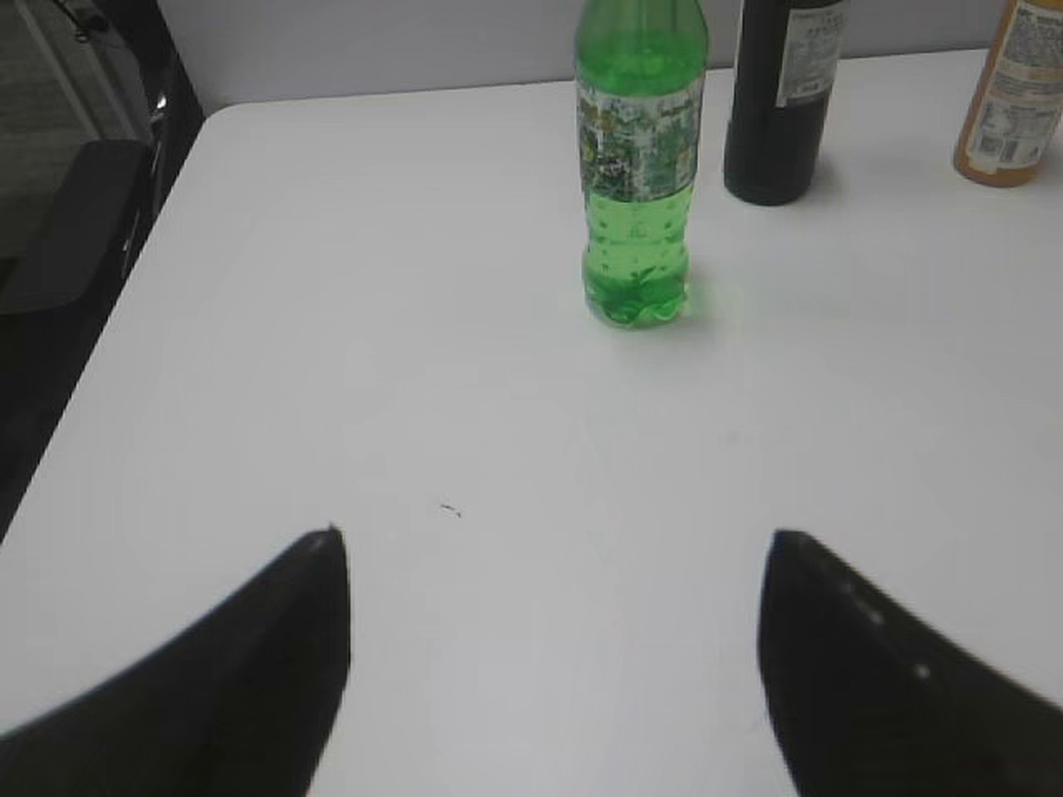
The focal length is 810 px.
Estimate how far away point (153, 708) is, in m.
0.074
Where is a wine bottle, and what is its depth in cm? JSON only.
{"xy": [788, 37], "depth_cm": 45.7}
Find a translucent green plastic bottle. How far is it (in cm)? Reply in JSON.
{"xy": [640, 48], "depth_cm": 35.4}
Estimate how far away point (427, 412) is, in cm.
45.1
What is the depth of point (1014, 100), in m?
0.498
